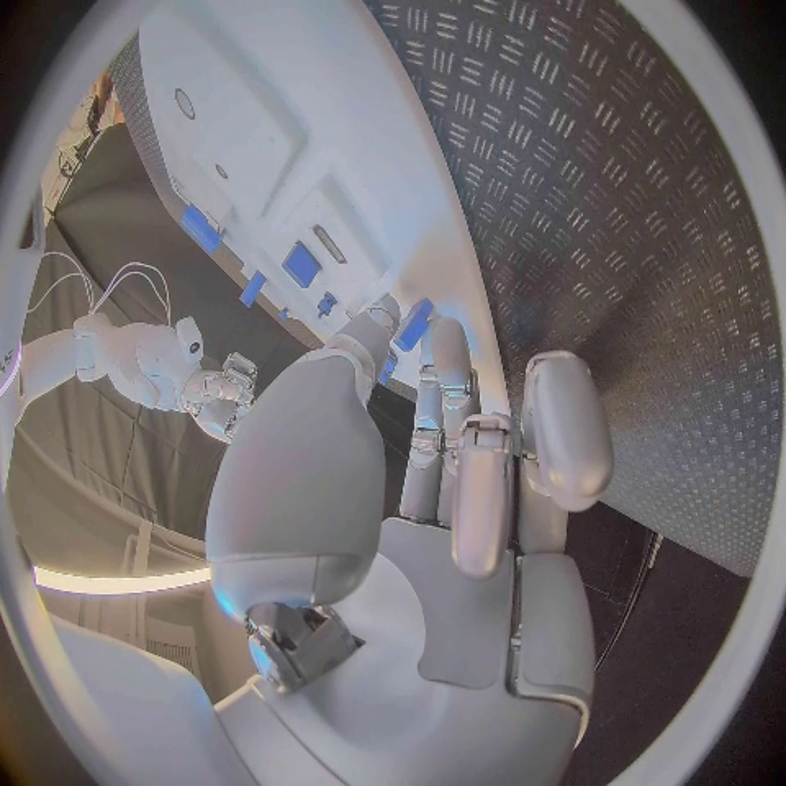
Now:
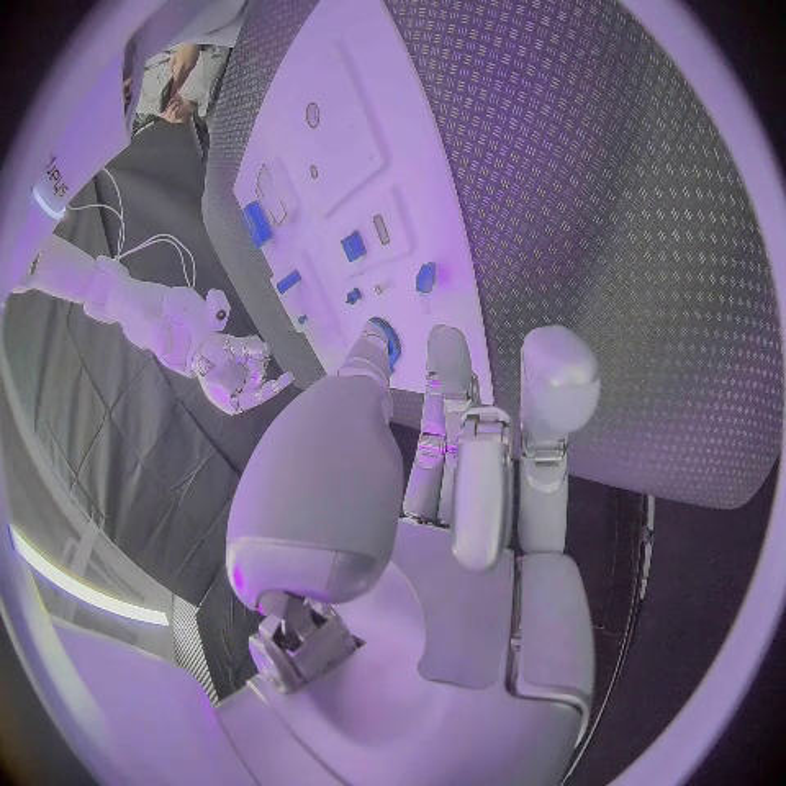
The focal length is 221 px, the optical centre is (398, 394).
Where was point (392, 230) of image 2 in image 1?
[341, 243]
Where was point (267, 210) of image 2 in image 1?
[205, 212]
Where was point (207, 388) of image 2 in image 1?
[202, 426]
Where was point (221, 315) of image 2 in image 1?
[195, 347]
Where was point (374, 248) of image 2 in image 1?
[328, 263]
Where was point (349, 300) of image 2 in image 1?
[322, 312]
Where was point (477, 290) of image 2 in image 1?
[490, 330]
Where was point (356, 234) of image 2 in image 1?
[301, 247]
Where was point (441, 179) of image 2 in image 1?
[407, 154]
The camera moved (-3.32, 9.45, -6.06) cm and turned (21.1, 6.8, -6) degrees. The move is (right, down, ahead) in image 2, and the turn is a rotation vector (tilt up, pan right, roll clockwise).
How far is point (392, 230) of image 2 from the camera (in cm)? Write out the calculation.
In image 1: (341, 243)
Lens distortion: too large to triangulate
Depth ≈ 18.1 cm
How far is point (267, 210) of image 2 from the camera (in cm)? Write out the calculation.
In image 1: (205, 212)
Lens distortion: too large to triangulate
Depth ≈ 24.9 cm
